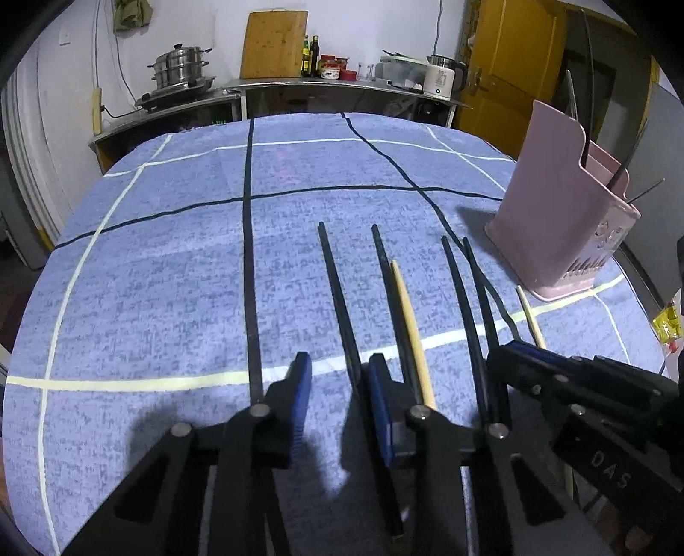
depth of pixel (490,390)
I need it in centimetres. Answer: about 12.0 centimetres
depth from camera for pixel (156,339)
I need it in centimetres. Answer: about 12.0 centimetres
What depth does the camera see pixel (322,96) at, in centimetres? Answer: about 112.2 centimetres
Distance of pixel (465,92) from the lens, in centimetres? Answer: about 97.6 centimetres
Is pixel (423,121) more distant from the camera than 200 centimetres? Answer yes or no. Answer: no
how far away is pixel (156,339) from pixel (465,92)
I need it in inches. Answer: about 63.3 inches
